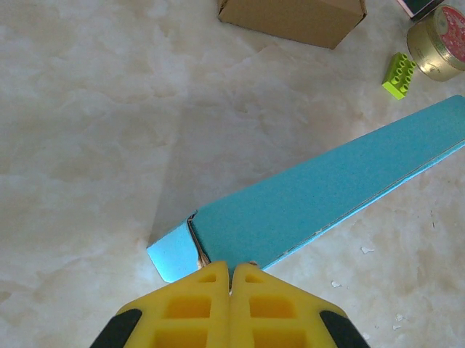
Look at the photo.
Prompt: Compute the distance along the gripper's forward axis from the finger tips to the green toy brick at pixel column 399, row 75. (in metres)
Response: Around 0.314 m forward.

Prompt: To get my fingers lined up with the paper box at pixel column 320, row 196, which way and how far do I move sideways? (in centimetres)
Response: Probably 3.8 cm right.

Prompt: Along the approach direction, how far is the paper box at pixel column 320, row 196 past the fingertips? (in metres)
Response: Something like 0.036 m.

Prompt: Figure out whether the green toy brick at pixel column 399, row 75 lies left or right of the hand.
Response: Right!

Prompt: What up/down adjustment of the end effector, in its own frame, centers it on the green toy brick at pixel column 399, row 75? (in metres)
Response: Move 0.029 m up.

